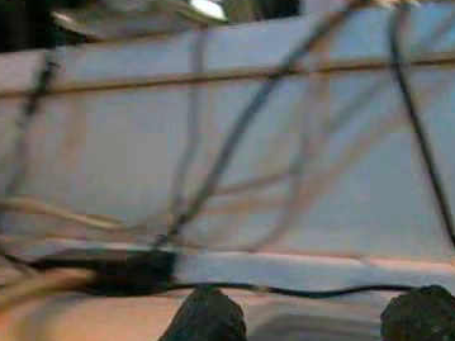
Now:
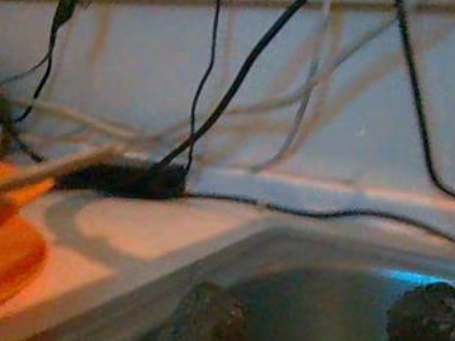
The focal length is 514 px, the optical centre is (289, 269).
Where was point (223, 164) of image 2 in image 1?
[215, 248]
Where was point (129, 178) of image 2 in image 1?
[113, 273]
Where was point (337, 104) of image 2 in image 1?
[335, 173]
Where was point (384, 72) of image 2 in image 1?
[382, 136]
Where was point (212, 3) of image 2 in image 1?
[189, 82]
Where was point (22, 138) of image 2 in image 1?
out of view
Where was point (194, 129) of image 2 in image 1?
[180, 214]
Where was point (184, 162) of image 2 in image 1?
[171, 250]
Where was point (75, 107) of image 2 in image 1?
[52, 202]
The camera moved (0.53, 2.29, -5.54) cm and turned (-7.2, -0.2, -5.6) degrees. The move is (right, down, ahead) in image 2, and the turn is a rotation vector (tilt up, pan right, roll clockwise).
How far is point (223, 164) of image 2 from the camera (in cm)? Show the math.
Match in image 1: (215, 248)
Lens distortion: small
Corrected for the turn = (215, 248) rotated by (7.2, 0.2, 5.6) degrees = (221, 176)
Shift in y = 176 - 164 = 12 px
Pixels from centre = 176 - 269 = -93 px
Depth = (focal length × move down - pixels from centre × move ahead) / shift = (514 × 2.29 - (-93) × (-5.54)) / 12 = (1177.06 - 515.22) / 12 = 661.84 / 12 = 55.2 cm
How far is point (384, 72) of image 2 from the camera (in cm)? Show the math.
Match in image 1: (382, 136)
Lens distortion: small
Corrected for the turn = (382, 136) rotated by (7.2, 0.2, 5.6) degrees = (404, 75)
Shift in x = 404 - 384 = 20 px
Pixels from centre = 404 - 289 = 115 px
Depth = (focal length × move right - pixels from centre × move ahead) / shift = (514 × 0.53 - 115 × (-5.54)) / 20 = (272.42 - (-637.1)) / 20 = 909.52 / 20 = 45.5 cm
